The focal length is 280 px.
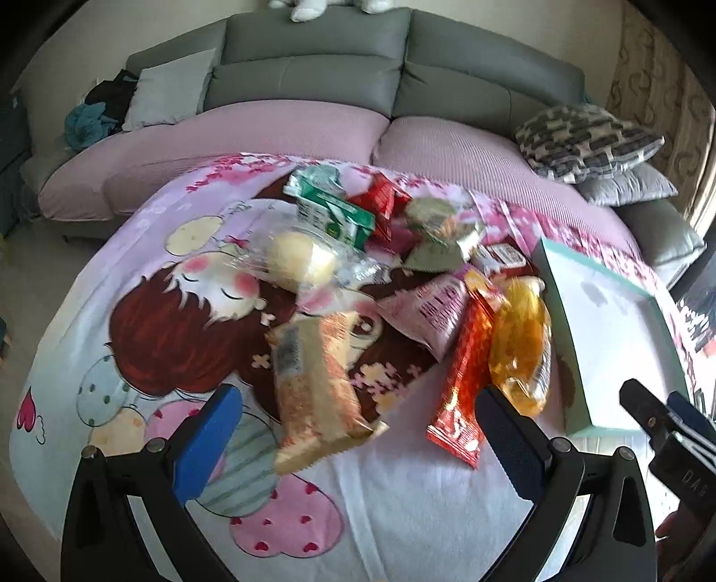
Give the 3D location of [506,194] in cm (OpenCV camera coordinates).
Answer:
(26.8, -20.4, 41.0)

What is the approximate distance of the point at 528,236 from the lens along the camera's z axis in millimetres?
324

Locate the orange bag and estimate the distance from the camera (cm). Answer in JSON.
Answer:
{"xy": [522, 344], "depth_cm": 15.6}

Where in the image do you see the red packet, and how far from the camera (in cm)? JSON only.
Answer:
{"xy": [466, 380], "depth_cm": 15.8}

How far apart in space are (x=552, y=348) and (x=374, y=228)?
0.691 feet

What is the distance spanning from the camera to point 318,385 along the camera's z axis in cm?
13.7

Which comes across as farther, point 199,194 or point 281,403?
point 199,194

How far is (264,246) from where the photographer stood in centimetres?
19.9

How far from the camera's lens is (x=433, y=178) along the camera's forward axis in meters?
0.426

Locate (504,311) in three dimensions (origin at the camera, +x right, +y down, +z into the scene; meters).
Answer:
(0.116, 0.003, 0.194)

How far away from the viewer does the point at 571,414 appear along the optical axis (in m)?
0.158

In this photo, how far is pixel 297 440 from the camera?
12.8cm

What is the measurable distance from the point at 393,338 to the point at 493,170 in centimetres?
45.6

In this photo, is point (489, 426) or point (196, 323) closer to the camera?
point (489, 426)

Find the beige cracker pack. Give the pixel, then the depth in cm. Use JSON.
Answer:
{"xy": [315, 380], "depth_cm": 13.9}

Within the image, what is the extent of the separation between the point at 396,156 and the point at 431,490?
20.90 inches

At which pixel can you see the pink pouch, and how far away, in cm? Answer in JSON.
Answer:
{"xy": [431, 309], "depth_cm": 19.0}

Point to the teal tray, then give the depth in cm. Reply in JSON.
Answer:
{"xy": [554, 313], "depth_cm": 21.7}

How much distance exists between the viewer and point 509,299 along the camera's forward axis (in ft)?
0.646

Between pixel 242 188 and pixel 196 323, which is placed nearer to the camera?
pixel 196 323

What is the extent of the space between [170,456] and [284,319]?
155mm

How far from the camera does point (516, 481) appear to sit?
0.211 feet
